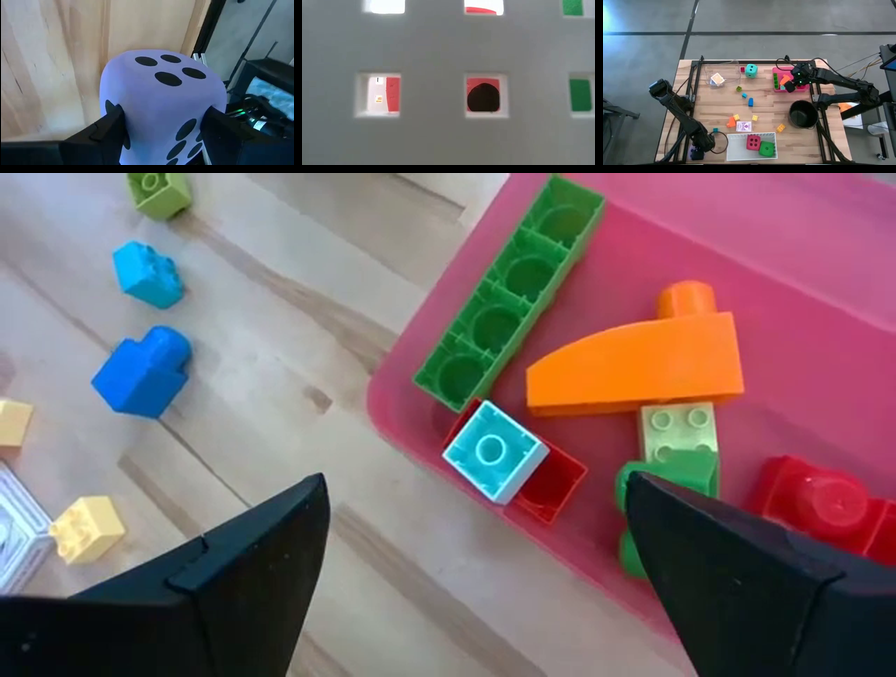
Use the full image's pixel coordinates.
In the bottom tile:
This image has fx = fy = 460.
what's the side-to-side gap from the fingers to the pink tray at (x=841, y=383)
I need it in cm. 18.2cm to the right
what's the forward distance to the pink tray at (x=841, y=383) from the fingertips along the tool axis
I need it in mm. about 117mm
